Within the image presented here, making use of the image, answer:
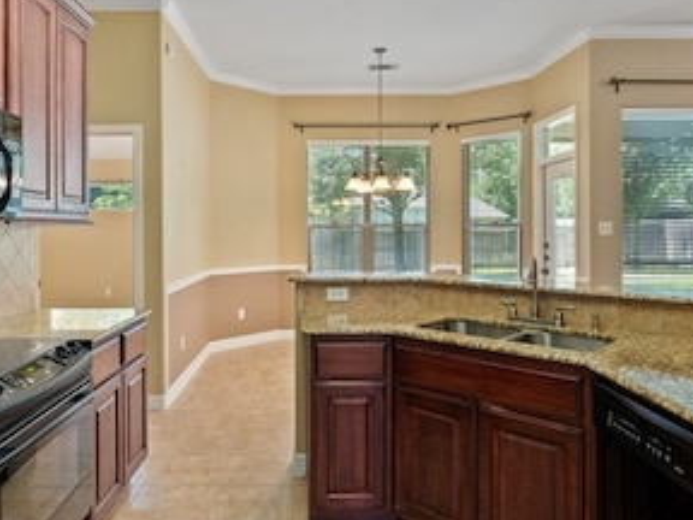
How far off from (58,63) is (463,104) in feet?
17.0

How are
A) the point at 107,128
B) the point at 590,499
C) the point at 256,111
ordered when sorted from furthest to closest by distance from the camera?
the point at 256,111
the point at 107,128
the point at 590,499

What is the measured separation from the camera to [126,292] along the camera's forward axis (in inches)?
263

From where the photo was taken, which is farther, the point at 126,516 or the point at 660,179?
the point at 660,179

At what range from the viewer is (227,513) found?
281 centimetres

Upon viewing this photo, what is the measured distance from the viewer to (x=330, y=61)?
5.97 m

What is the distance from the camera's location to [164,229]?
4316 mm

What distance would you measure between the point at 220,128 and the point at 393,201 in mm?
2226

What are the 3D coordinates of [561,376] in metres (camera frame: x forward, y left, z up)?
(2.09, -0.73, -0.40)

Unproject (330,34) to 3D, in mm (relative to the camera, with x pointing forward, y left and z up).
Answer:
(5162, 173, 2004)

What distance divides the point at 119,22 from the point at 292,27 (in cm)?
145

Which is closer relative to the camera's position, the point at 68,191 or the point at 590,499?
the point at 590,499

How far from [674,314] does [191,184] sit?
4.09 m

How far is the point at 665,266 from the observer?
5.52m

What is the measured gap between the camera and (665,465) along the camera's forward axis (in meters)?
1.63

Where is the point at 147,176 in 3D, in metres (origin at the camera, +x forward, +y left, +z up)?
(4.23, 1.50, 0.62)

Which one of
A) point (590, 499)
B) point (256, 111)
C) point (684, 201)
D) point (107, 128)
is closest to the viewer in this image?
point (590, 499)

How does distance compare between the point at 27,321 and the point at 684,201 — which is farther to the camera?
the point at 684,201

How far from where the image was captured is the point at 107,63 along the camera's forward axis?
4150mm

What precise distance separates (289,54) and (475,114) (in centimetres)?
243

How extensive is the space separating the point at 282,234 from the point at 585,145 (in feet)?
11.1

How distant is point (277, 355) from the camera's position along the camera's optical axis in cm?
616

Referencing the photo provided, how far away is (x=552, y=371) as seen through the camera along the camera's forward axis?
83.0 inches
